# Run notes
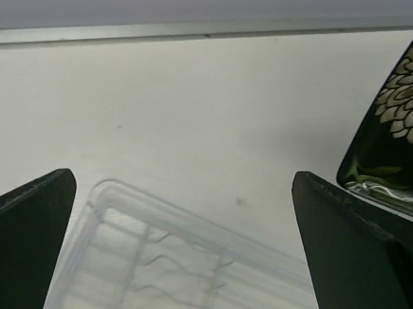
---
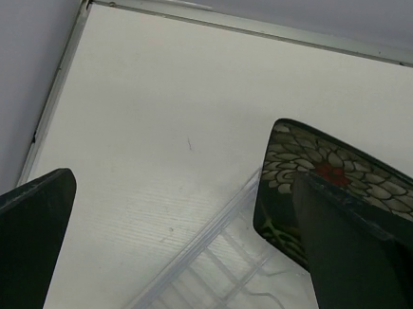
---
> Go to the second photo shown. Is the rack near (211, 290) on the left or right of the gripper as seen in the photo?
The rack near (211, 290)? right.
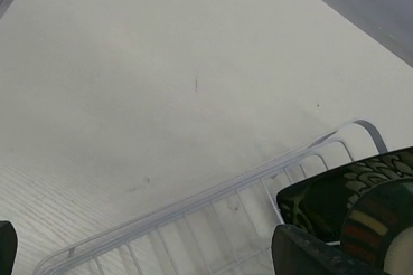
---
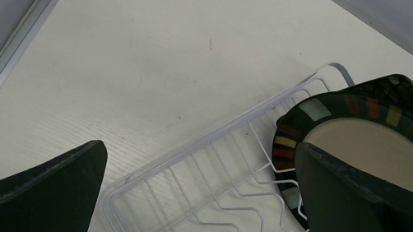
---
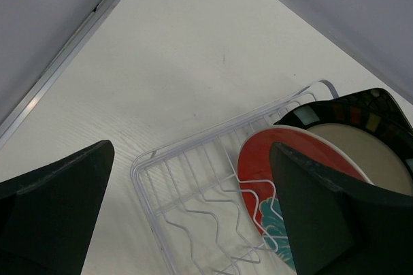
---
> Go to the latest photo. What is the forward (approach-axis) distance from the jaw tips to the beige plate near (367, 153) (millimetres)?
About 82 mm, forward only.
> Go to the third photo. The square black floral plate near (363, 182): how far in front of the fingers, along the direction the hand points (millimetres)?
Roughly 130 mm ahead of the tips.
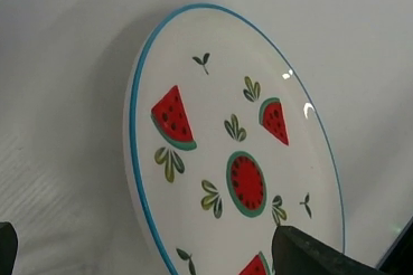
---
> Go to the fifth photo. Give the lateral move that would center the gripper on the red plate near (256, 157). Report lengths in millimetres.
Maybe 78 mm to the right.
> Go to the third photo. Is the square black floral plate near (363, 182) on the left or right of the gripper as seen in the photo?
right
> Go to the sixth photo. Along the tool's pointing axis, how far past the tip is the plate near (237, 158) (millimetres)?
Roughly 96 mm.
